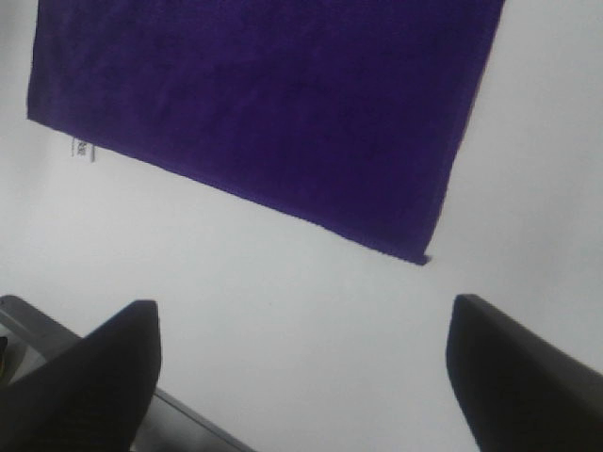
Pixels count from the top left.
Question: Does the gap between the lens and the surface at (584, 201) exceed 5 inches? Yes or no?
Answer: yes

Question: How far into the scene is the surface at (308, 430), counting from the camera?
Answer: 11.0 inches.

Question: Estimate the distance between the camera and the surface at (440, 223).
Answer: Roughly 9.0 inches.

